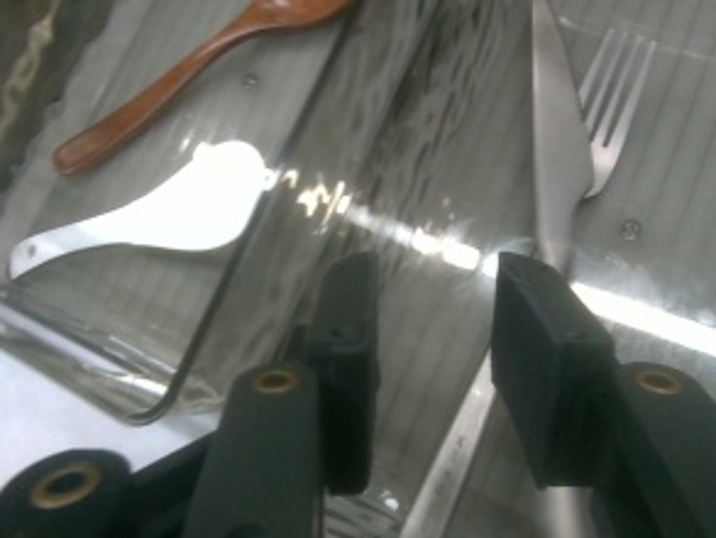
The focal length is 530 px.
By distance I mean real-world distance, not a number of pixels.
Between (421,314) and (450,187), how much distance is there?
5.2 centimetres

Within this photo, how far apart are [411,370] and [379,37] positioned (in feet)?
0.38

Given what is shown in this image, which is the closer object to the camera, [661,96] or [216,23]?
[661,96]

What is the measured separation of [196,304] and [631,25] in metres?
0.21

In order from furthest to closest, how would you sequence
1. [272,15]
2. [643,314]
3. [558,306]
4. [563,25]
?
[272,15], [563,25], [643,314], [558,306]

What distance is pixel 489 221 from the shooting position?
0.20m

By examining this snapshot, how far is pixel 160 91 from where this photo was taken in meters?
0.24

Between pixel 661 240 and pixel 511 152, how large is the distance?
64 millimetres

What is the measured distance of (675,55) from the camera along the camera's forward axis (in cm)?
19.9

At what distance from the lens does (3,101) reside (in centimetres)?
25.1

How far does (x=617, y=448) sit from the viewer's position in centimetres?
6.4

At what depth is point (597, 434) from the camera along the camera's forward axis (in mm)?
70

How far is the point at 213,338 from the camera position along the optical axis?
0.480 ft

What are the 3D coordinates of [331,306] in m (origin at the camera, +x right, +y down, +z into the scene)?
(-0.004, 0.006, 0.085)

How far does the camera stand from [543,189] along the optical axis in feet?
0.66

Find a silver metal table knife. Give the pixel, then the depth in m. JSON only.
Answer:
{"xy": [551, 150], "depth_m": 0.202}

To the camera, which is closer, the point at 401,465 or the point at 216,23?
the point at 401,465

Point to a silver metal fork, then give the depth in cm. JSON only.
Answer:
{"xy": [612, 101], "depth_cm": 20.1}

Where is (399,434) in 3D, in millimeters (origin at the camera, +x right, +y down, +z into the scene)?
(16, 60, 194)
